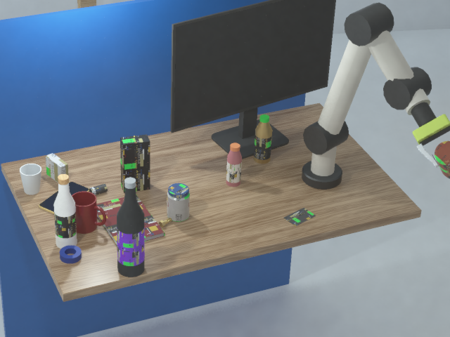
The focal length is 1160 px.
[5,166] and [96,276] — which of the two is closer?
[96,276]

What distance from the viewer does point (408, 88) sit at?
10.793 ft

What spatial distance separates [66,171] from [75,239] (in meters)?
0.32

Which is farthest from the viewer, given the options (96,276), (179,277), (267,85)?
(179,277)

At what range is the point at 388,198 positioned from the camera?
3.58m

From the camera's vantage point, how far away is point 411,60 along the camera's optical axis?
6.30 meters

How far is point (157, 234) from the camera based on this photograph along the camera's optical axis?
11.036 feet

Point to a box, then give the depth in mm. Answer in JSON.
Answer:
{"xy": [136, 161], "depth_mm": 3502}

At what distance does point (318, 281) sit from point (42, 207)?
5.168ft

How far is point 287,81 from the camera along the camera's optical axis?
3791 millimetres

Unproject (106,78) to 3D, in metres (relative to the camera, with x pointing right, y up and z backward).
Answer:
(-0.390, 0.295, -3.805)

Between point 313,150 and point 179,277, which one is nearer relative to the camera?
point 313,150

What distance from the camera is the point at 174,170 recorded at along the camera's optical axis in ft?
12.03

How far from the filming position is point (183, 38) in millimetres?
3461

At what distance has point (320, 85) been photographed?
12.743 ft

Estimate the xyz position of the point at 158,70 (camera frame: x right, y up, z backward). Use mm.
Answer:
(-222, 328, -3869)

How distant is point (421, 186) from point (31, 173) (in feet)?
7.54

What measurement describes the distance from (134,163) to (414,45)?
10.845 feet
